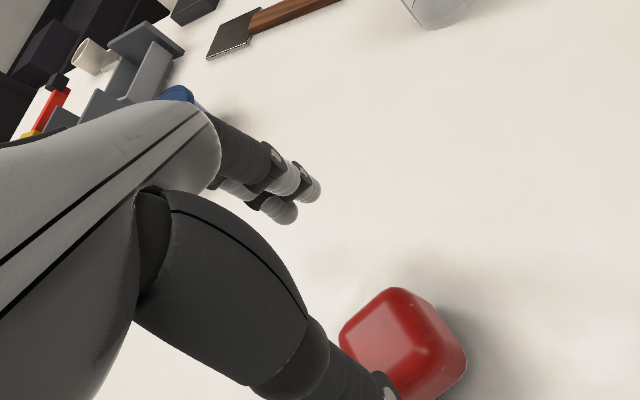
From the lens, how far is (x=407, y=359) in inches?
7.70

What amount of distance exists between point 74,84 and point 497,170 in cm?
111.1

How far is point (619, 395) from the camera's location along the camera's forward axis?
0.179 meters

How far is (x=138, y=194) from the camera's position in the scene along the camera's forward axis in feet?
0.281

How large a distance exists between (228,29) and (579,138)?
48.0 centimetres

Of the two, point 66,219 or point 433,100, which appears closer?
point 66,219

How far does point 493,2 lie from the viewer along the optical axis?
12.33 inches

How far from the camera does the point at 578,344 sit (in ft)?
0.640

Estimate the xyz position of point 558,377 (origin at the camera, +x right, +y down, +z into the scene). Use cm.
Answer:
(10.8, 8.0, 19.5)

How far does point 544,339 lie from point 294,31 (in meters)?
0.399

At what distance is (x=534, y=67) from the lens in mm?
269

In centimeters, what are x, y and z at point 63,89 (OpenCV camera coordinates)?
(-46.1, -19.9, 77.4)

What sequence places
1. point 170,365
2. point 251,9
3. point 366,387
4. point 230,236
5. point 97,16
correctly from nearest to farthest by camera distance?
point 230,236 → point 366,387 → point 170,365 → point 251,9 → point 97,16

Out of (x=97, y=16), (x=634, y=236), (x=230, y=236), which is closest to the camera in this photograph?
(x=230, y=236)

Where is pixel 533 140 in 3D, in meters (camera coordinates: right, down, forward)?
(0.124, -0.034, 0.250)

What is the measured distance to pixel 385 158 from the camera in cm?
31.6

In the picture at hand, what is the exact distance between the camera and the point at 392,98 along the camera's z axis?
337 millimetres

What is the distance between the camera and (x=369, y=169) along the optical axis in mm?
321

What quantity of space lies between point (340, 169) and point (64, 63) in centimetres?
264.0

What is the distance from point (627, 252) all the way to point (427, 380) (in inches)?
4.30

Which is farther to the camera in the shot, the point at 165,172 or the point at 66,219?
the point at 165,172

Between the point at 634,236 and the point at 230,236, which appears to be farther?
the point at 634,236

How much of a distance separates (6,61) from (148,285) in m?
3.679
